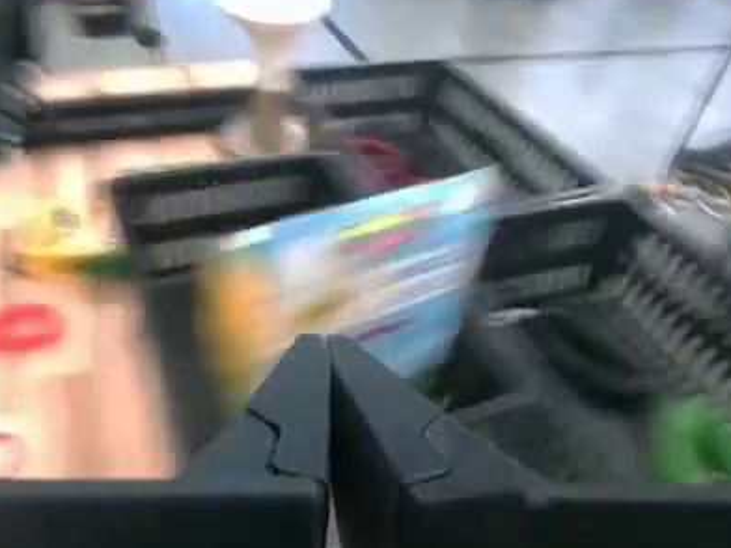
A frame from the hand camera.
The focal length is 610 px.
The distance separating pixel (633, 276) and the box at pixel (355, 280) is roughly 18 cm.
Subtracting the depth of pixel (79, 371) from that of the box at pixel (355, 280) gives -23 cm.
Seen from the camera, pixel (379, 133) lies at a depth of 41 cm.
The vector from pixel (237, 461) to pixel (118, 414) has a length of 35 cm.
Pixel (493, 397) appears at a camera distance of 20 cm.
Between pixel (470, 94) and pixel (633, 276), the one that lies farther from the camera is pixel (470, 94).
